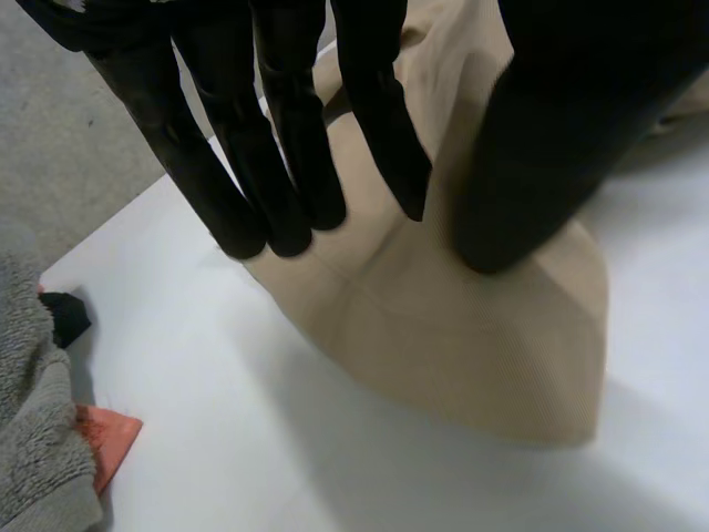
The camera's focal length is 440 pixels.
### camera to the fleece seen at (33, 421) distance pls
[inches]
7.7 inches

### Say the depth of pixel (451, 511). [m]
0.122 metres

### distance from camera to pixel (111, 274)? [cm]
39.4 centimetres

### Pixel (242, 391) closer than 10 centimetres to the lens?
nope

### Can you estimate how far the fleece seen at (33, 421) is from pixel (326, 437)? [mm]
139 millimetres

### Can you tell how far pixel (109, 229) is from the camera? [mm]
522 millimetres

